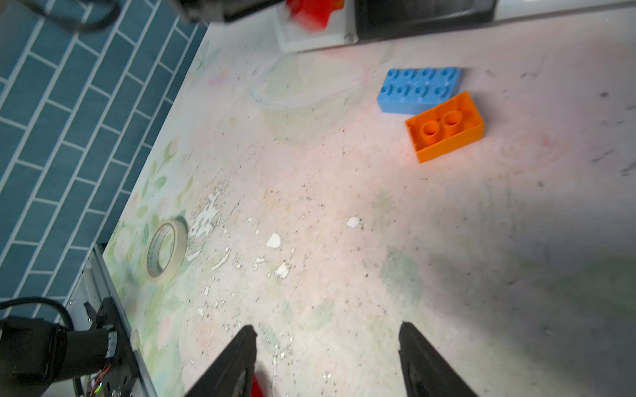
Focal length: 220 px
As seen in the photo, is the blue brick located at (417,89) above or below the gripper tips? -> above
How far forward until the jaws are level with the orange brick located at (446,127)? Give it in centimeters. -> 12 cm
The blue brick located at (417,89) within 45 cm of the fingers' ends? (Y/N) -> Y
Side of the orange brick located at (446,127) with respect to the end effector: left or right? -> right
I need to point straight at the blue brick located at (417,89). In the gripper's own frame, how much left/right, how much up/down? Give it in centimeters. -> right: 8 cm / up: 9 cm
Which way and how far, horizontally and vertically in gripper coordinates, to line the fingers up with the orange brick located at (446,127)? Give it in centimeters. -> right: 10 cm / up: 6 cm
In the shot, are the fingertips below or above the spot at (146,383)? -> above
